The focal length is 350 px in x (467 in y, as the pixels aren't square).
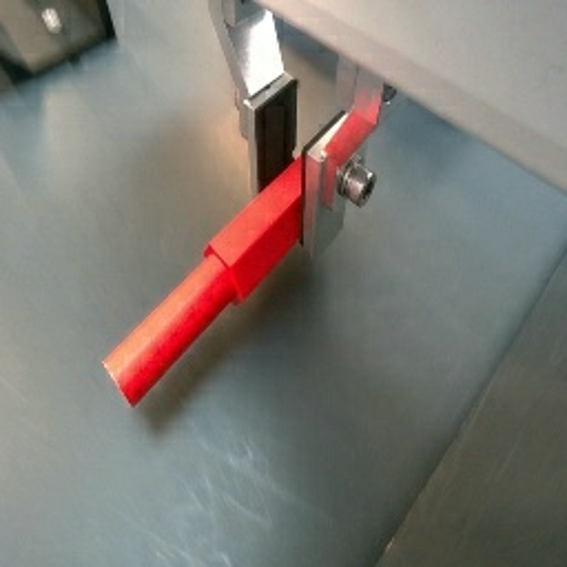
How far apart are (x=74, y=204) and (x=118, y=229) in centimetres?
2.8

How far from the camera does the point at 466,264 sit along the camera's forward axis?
0.161m

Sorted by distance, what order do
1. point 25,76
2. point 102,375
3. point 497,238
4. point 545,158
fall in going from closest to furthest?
point 545,158 → point 102,375 → point 497,238 → point 25,76

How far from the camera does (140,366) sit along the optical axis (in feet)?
0.403

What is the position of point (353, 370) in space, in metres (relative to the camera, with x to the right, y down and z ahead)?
(0.030, 0.026, 0.137)

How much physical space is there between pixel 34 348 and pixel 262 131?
114 mm

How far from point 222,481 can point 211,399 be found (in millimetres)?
23

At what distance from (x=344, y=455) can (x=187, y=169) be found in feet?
0.434

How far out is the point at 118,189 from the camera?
0.585ft

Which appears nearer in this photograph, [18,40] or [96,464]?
[96,464]

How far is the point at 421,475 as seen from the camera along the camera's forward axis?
12.1 centimetres

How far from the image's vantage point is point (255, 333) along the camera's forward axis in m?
0.144

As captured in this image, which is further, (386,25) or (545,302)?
(545,302)

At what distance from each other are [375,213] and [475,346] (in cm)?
6.4

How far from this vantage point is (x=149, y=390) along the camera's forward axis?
0.422 ft

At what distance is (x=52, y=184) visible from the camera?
0.588 feet

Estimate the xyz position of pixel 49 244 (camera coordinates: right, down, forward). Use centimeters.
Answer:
(-10.8, -1.4, 16.3)

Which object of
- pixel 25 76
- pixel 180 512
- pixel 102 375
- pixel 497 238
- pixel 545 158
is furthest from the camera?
pixel 25 76

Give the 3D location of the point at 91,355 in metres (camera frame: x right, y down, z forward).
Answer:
(-0.075, 0.022, 0.139)

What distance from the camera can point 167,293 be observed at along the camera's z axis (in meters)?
0.152

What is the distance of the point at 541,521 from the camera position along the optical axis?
88mm

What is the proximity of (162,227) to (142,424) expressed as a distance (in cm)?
7.2

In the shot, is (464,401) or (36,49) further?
(36,49)
